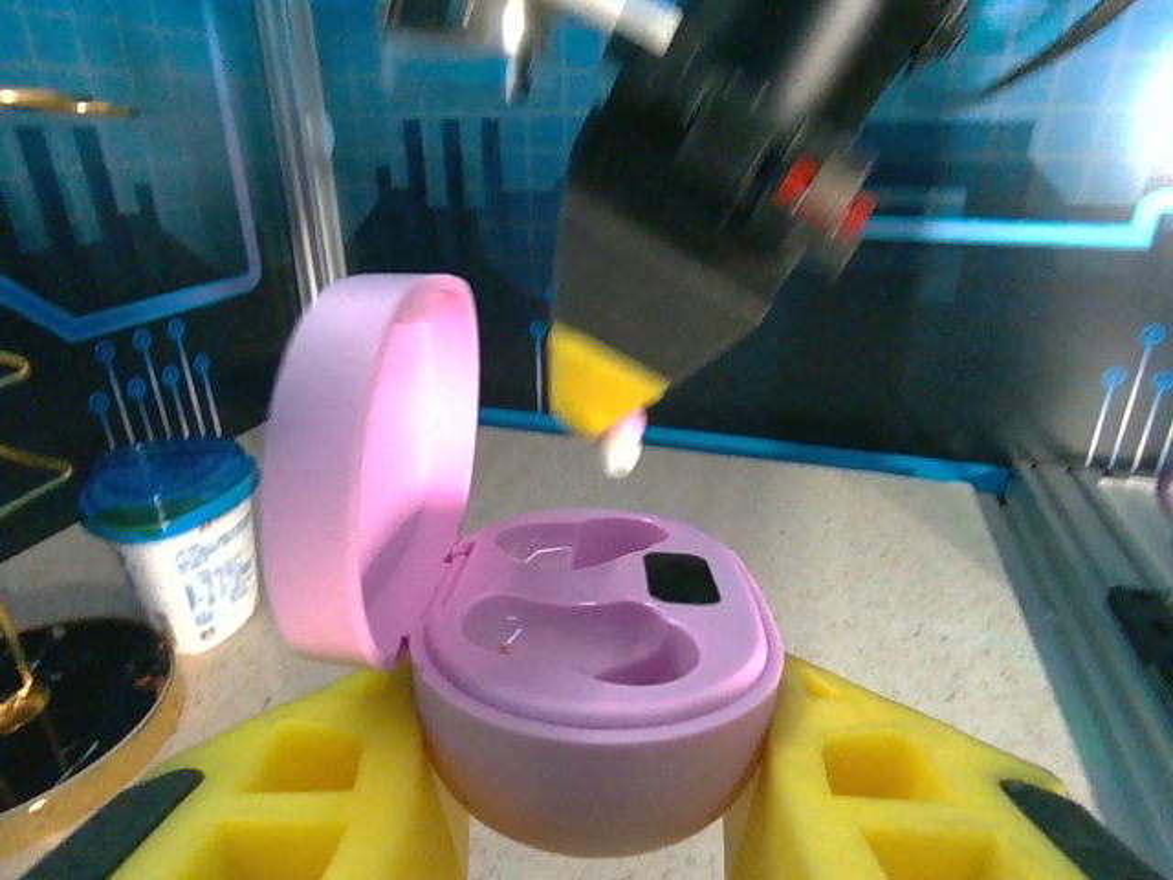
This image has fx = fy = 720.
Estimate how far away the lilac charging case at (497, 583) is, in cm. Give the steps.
True size ≈ 6.1 cm
Edge pixels: (283, 367), (723, 811)
Apparent size = sqrt((723 - 283)^2 + (811 - 367)^2) = 625 px
Depth = focal length * true size / apparent size = 720 * 6.1 / 625 = 7.0 cm
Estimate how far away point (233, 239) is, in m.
0.699
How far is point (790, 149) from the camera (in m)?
0.145
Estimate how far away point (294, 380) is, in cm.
6.3
